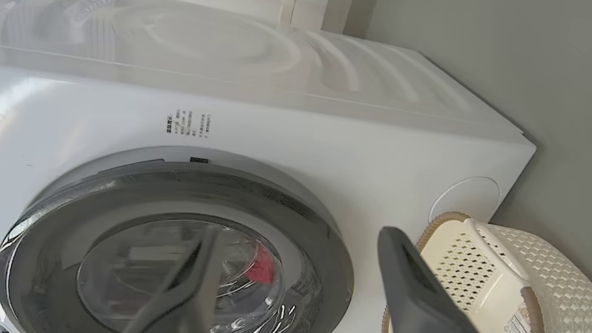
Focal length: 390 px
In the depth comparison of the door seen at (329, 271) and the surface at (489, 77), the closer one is the door seen at (329, 271).
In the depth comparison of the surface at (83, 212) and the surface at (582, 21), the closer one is the surface at (83, 212).
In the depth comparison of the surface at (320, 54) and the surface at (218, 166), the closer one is the surface at (218, 166).
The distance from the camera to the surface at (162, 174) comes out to 42.1 cm.
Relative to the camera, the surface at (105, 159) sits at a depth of 44.1 cm.
